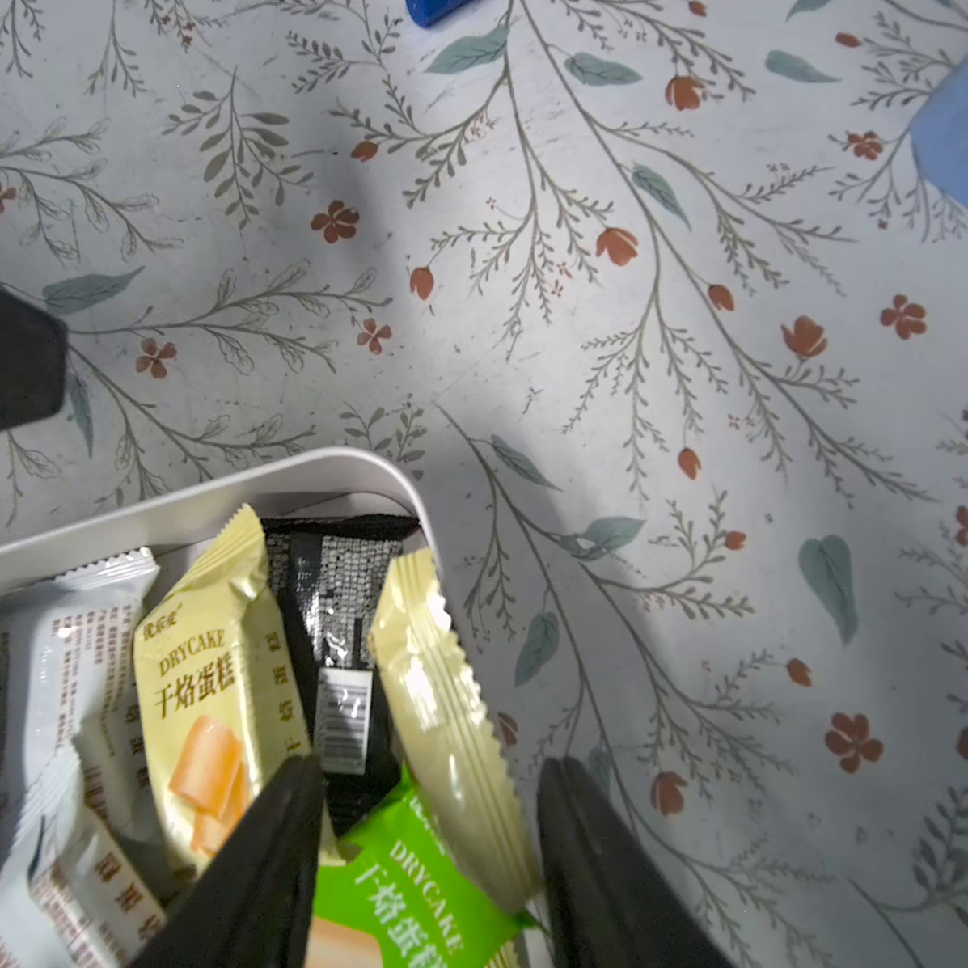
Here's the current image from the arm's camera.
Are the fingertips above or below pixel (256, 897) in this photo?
above

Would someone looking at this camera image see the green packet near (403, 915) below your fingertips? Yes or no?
yes

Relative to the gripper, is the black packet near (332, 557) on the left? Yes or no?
yes

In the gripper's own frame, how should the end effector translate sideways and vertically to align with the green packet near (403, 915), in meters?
left by 0.008 meters and down by 0.059 meters

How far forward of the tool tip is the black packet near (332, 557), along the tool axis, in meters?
0.064 meters

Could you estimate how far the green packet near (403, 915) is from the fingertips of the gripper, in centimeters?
6.0 centimeters

